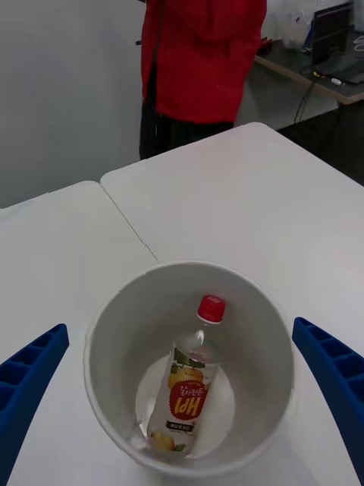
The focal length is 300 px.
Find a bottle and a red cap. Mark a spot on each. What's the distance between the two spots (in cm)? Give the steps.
Bottle: at (191, 367), depth ≈ 33.9 cm
Red cap: at (212, 309), depth ≈ 36.7 cm
Offset across the image ≈ 6.6 cm
Depth offset = 36.7 − 33.9 = 2.8 cm
Total distance = √(offset across the image² + depth offset²) = √(6.6² + 2.8²) = 7.2 cm
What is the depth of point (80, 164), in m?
1.782
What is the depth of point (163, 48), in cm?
98.5
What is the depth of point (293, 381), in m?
0.269
